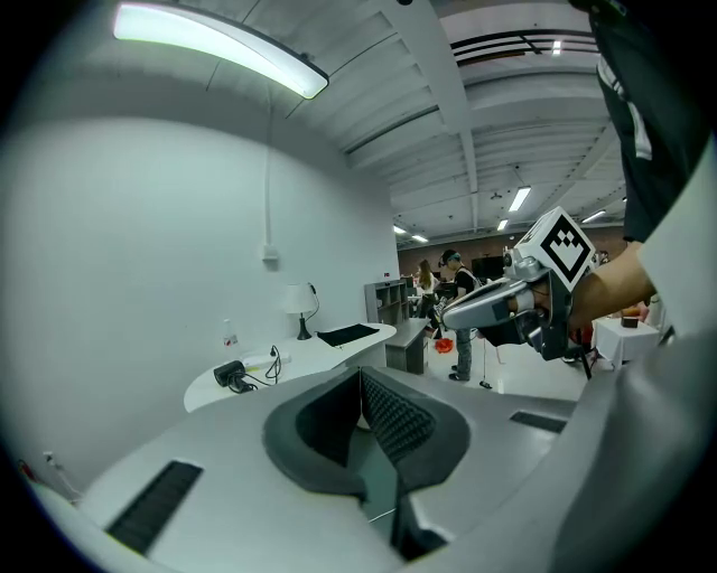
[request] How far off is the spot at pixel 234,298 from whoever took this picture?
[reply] The depth of the spot at pixel 234,298 is 828 millimeters.
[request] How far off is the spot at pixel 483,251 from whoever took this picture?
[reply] The depth of the spot at pixel 483,251 is 4551 millimeters.
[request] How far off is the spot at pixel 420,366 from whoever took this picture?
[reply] The depth of the spot at pixel 420,366 is 2098 millimeters.
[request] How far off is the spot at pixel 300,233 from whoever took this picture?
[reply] The depth of the spot at pixel 300,233 is 1198 millimeters.
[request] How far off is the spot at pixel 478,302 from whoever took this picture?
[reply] The depth of the spot at pixel 478,302 is 168 millimeters.
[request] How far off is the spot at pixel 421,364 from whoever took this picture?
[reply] The depth of the spot at pixel 421,364 is 2097 millimeters.
